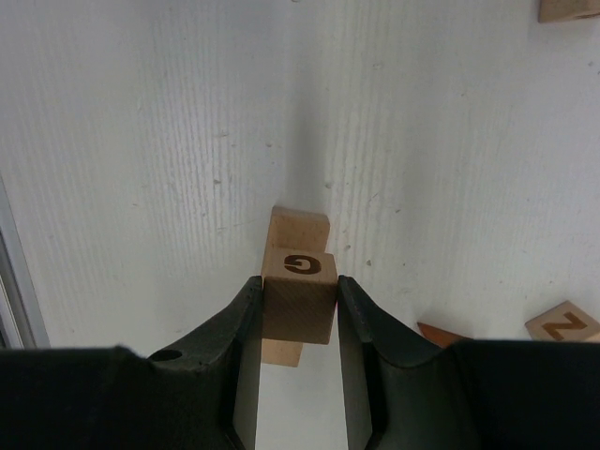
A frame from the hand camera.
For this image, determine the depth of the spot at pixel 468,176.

around 192 millimeters

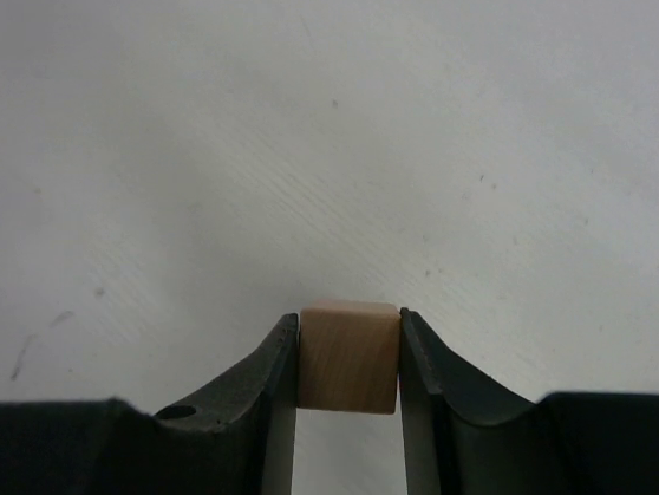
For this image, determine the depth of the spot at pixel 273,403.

around 92 millimeters

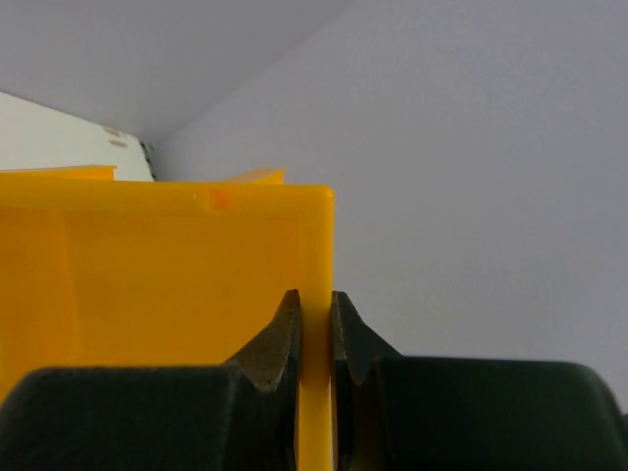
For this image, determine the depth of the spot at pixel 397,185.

around 537 millimeters

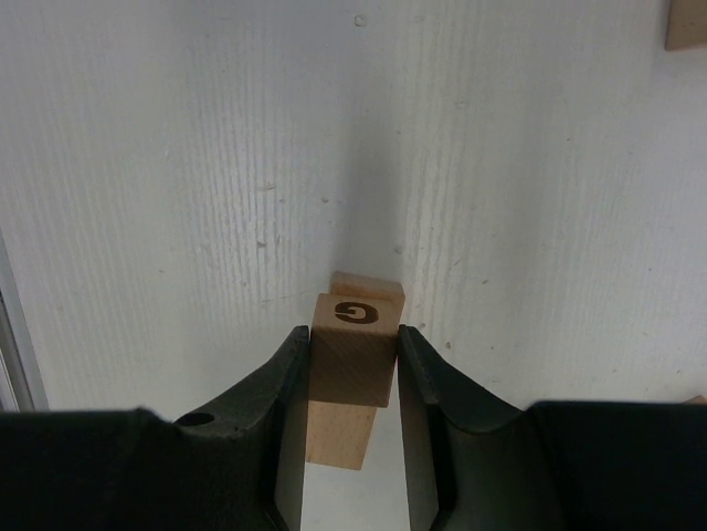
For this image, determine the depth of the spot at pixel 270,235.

around 177 millimeters

